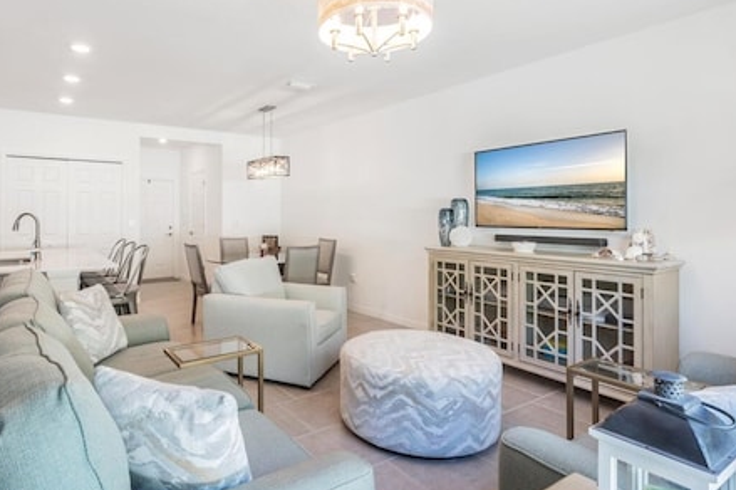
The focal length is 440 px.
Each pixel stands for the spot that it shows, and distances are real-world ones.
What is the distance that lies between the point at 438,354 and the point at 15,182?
219 inches

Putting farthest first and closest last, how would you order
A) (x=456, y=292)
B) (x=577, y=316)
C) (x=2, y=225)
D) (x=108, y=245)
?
1. (x=108, y=245)
2. (x=2, y=225)
3. (x=456, y=292)
4. (x=577, y=316)

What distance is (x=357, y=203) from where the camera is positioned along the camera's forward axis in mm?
5743

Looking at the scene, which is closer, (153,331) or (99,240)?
(153,331)

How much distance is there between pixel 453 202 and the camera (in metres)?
4.34

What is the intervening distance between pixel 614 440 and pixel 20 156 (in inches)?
256

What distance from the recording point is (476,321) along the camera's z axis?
3919mm

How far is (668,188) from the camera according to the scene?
3.31m

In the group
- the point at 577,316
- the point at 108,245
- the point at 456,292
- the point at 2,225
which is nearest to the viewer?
the point at 577,316

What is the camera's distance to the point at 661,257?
3.25 m

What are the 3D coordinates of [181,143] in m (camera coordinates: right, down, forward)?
(-3.06, -1.67, 6.79)

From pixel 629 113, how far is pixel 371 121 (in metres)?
2.81

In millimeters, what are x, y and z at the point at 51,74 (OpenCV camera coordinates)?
(-2939, -1581, 3646)

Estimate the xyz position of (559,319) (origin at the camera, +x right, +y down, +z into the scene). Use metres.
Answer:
(1.33, 0.52, 3.44)

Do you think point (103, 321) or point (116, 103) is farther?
point (116, 103)

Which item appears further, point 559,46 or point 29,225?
point 29,225

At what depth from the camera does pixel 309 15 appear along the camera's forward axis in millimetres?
2777

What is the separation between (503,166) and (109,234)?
514 cm

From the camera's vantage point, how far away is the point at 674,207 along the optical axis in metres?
3.28

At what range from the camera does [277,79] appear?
4103mm

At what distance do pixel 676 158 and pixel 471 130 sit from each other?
5.36 ft

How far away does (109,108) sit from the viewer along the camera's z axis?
195 inches

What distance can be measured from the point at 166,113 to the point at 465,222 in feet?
12.8
